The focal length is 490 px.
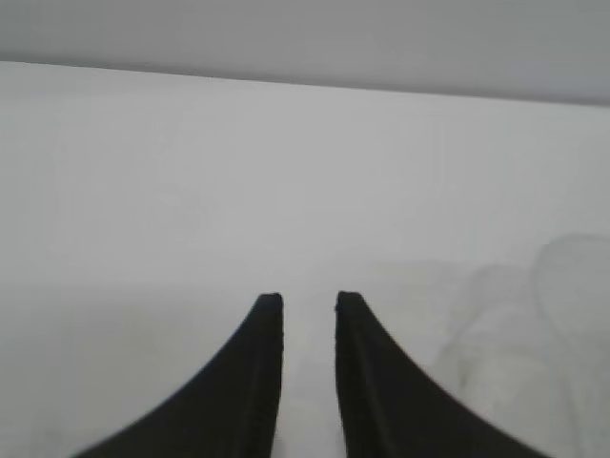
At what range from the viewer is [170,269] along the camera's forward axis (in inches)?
9.52

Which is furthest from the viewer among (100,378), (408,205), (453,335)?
(408,205)

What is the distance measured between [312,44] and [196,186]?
164 millimetres

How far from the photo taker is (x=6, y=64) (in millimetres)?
352

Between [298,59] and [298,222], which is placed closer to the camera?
[298,222]

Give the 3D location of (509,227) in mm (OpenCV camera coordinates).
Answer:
(129, 7, 321)

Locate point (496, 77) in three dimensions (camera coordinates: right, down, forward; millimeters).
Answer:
(158, -118, 424)

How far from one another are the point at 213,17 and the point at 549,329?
0.976 feet

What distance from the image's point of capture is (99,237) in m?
0.25

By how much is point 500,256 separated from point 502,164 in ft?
0.35

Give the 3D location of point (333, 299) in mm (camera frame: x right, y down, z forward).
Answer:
(11, 42, 248)

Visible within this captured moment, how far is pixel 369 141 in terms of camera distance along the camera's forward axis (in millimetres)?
363

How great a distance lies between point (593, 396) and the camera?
0.775ft

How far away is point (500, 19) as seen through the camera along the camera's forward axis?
0.39 metres

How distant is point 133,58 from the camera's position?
367 millimetres

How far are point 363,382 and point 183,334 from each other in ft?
0.49

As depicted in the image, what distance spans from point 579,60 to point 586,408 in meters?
0.31

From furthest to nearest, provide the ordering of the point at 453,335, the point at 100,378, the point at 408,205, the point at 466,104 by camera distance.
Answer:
the point at 466,104, the point at 408,205, the point at 453,335, the point at 100,378

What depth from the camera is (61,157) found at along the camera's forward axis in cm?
28.6

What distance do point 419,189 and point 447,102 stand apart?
0.14m

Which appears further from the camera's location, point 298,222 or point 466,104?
point 466,104

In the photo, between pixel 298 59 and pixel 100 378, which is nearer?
pixel 100 378

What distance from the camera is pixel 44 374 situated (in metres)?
0.19
